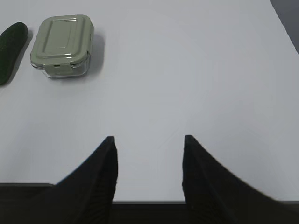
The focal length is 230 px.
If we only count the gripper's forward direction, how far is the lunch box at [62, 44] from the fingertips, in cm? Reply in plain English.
Only counting the approach direction, the lunch box at [62, 44] is forward of the fingertip plane by 32.8 cm.
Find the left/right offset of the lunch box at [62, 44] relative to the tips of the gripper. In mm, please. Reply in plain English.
The left/right displacement of the lunch box at [62, 44] relative to the tool tip is 149 mm left.
